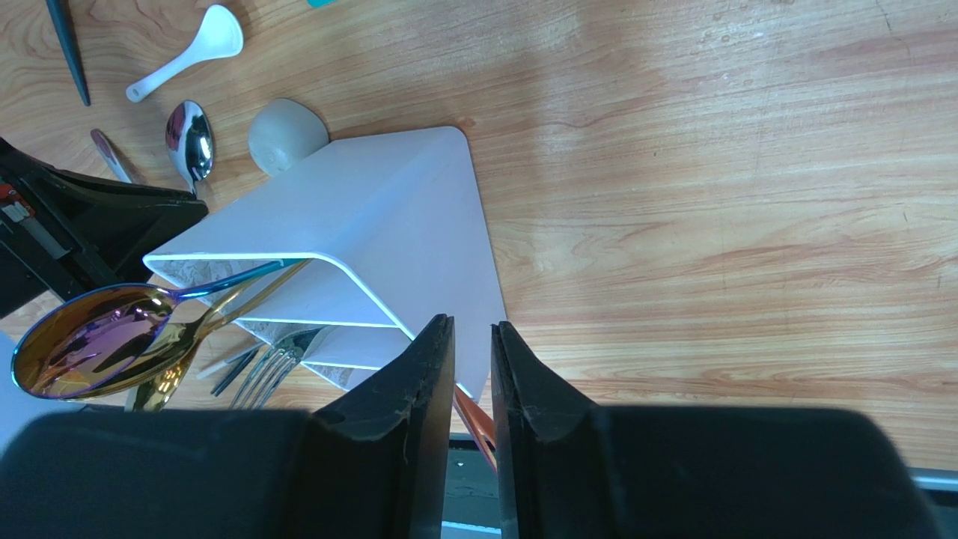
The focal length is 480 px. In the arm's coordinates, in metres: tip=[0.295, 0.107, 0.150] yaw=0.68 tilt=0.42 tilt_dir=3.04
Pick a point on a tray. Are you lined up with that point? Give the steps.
Tray: at (382, 212)
Going straight down, the gripper lands at: (551, 162)
Offset right in the image ≈ -0.048 m
Offset up in the image ≈ 0.013 m (measured in the arm's xy plane; from this camera angle, the point appears below the landing spot)
Image right, in the arm's axes = (cos(yaw), sin(yaw)) = (cos(0.68), sin(0.68)) = (0.778, 0.629)
Image up, in the arm's axes = (-sin(yaw), cos(yaw)) = (-0.629, 0.778)
Move = offset right × image right + offset up × image up = -0.048 × (0.778, 0.629) + 0.013 × (-0.629, 0.778) = (-0.046, -0.020) m
Goal = tip + move = (0.295, 0.107) + (-0.046, -0.020) = (0.249, 0.087) m
Distance to move = √((-0.046)² + (-0.020)²) = 0.050 m
Lined up (within 0.02 m)? 0.050 ≥ 0.02, so no
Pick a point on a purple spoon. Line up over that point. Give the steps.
Purple spoon: at (95, 337)
Going straight down, the gripper lands at: (551, 162)
Offset right in the image ≈ -0.140 m
Offset up in the image ≈ -0.021 m
Image right, in the arm's axes = (cos(yaw), sin(yaw)) = (cos(0.68), sin(0.68)) = (0.778, 0.629)
Image up, in the arm's axes = (-sin(yaw), cos(yaw)) = (-0.629, 0.778)
Move = offset right × image right + offset up × image up = -0.140 × (0.778, 0.629) + (-0.021) × (-0.629, 0.778) = (-0.096, -0.104) m
Goal = tip + move = (0.295, 0.107) + (-0.096, -0.104) = (0.199, 0.003) m
Distance to move = √((-0.096)² + (-0.104)²) = 0.142 m
Already lined up (within 0.02 m)? 0.142 ≥ 0.02, so no
